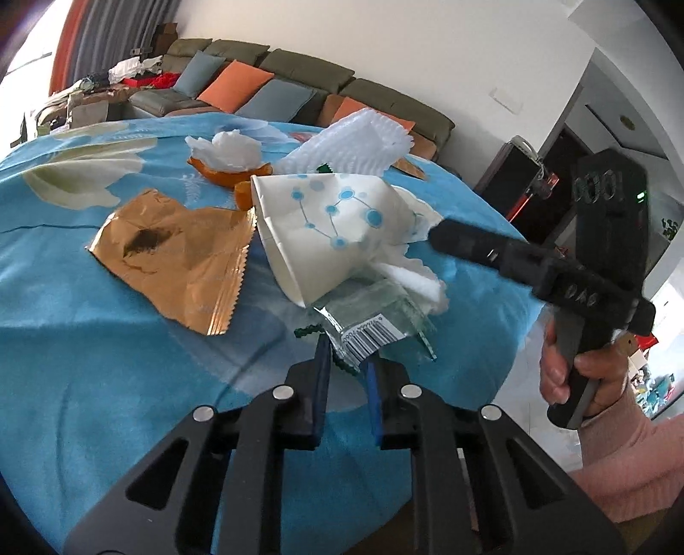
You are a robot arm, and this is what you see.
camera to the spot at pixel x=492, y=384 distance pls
13.5 cm
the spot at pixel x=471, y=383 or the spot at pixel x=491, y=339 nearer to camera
The spot at pixel x=471, y=383
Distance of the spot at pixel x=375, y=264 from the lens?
13.6 cm
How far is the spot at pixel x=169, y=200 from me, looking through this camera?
11.3 cm
